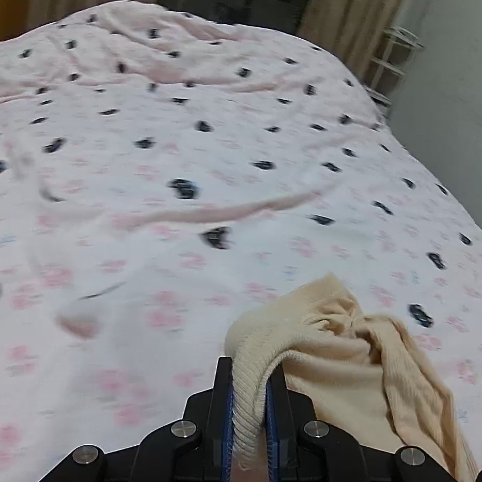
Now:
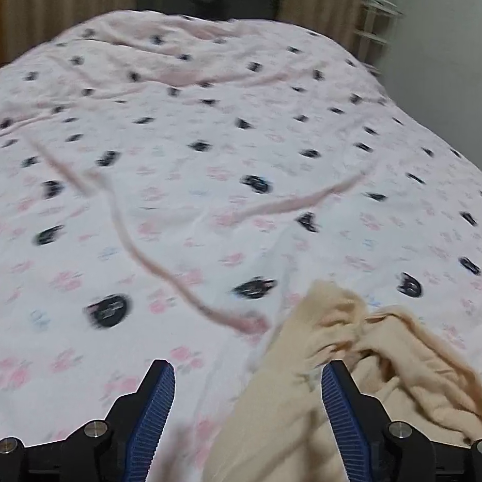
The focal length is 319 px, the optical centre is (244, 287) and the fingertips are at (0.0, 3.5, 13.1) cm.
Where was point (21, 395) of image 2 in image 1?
out of view
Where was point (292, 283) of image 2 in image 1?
[160, 303]
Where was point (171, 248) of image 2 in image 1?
[59, 244]
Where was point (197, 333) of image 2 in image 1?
[42, 337]
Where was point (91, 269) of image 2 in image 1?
out of view
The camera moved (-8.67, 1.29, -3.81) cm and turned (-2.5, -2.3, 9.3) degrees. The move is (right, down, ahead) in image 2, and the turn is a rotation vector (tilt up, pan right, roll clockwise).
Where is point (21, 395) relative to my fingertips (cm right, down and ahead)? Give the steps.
Match in image 1: out of view, so can't triangulate
Estimated depth ≈ 16.6 cm
Right of the camera ≈ -14.9 cm
Down from the camera ≈ 7.2 cm
Offset = (right, down, depth) - fingertips = (-14.9, 7.2, 16.6) - (0.0, 3.5, 13.1) = (-14.9, 3.7, 3.5) cm
Would the fingertips close on that exact spot? no
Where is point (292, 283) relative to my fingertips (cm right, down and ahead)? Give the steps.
Match in image 1: (160, 303)
Lens distortion: small
With the camera's turn undone = (160, 303) rotated by (2.5, 2.3, -9.3) degrees = (176, 301)
Shift in x = 176 - 292 = -116 px
Pixels from centre = 176 - 244 = -68 px
Depth = (focal length × move right - pixels from centre × move ahead) / shift = (319 × (-8.67) - (-68) × (-3.81)) / (-116) = (-2765.73 - 259.08) / (-116) = -3024.81 / (-116) = 26.1 cm
Right of the camera = (x - centre x) × depth / focal length = (292 - 244) × 26.1 / 319 = 3.9 cm
Down from the camera = (y - centre y) × depth / focal length = (283 - 287) × 26.1 / 319 = -0.3 cm
Offset = (right, down, depth) - fingertips = (3.9, -0.3, 26.1) - (0.0, 3.5, 13.1) = (3.9, -3.8, 13.0) cm
Would the fingertips close on that exact spot? no
